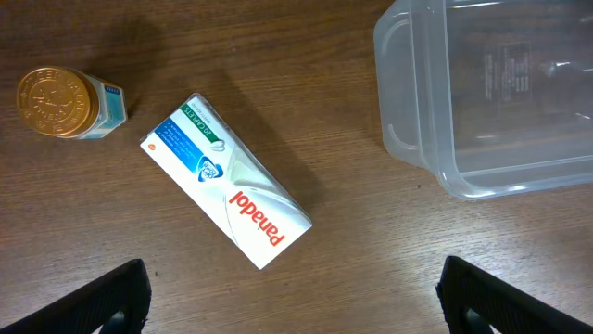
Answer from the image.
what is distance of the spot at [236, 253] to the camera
240 mm
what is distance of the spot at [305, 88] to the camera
230 mm
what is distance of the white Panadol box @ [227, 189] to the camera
204 mm
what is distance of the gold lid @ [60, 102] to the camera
165 mm
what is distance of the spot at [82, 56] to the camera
211 mm
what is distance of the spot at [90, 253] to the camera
228 mm
